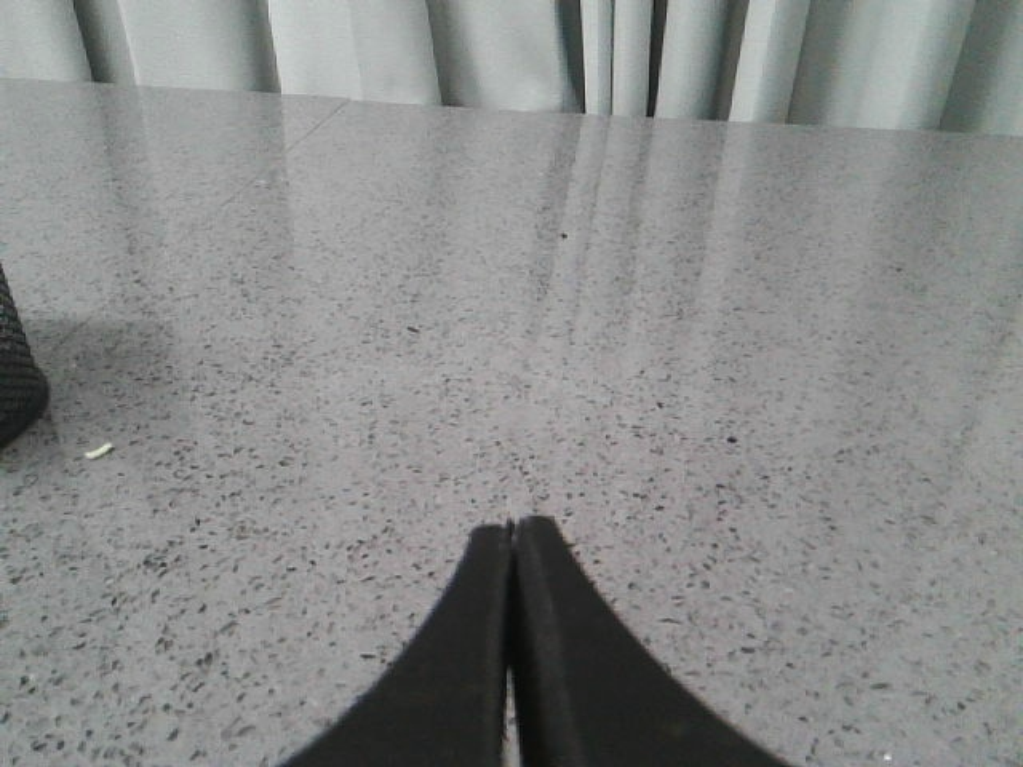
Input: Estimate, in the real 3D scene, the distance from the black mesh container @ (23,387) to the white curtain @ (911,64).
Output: 61.5 cm
